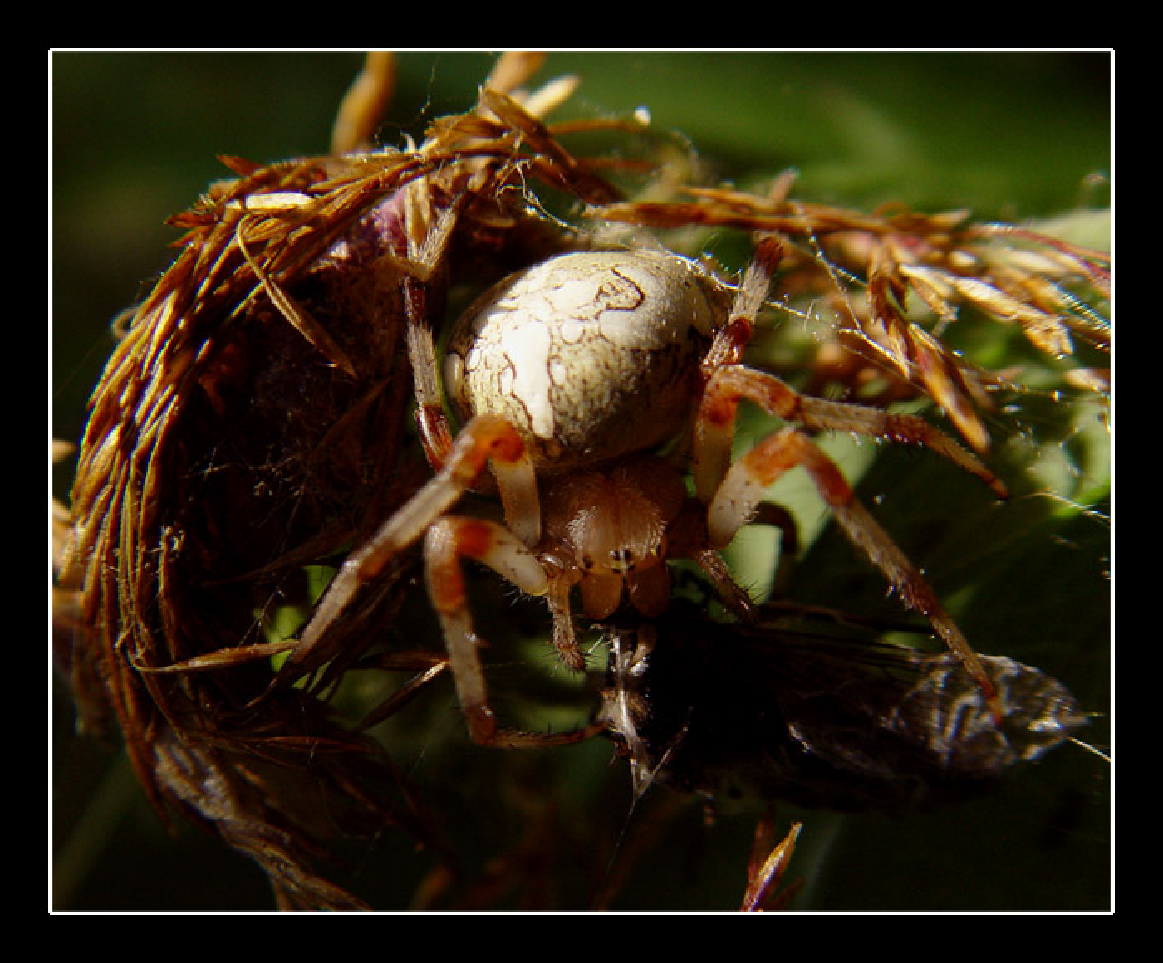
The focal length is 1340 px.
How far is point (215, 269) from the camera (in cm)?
4.1
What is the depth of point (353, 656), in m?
0.043
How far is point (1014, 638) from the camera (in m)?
0.044
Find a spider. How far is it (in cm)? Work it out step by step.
Position in the image: (610, 454)
Edge pixels: (321, 598), (929, 424)
Apparent span = √((929 − 321)² + (598 − 424)²) = 632 px
Physical span ≈ 2.0 cm
Distance from the camera = focal length × physical span ÷ apparent span = 1340 × 2.0 ÷ 632 = 4.2 cm
